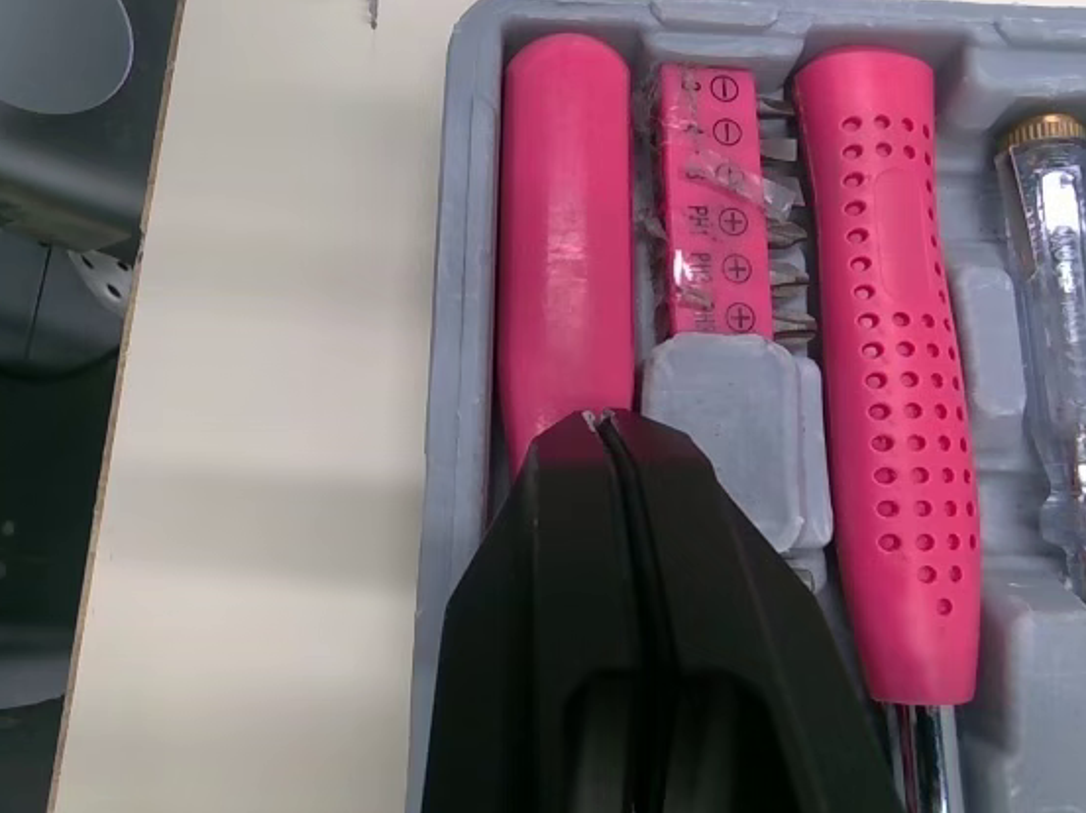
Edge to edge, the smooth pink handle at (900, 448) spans 2 centimetres.
